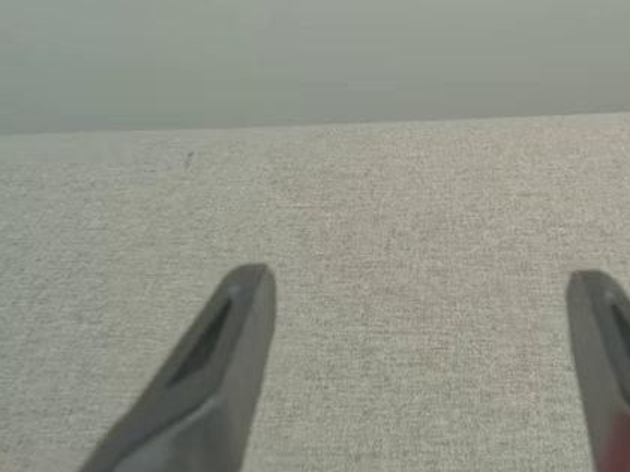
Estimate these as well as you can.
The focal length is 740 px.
camera distance: point (390, 9) less than point (24, 122)?
=> Yep.
Estimate the camera's range to point (510, 219).
=> ~31.2 cm.
What's the depth of point (203, 411) in this frame?
=> ~8.3 cm.
In terms of depth, which comes first from the camera: point (138, 90) or point (71, 167)?
=> Point (71, 167).
Report the depth value at point (383, 32).
=> ~56.8 cm.
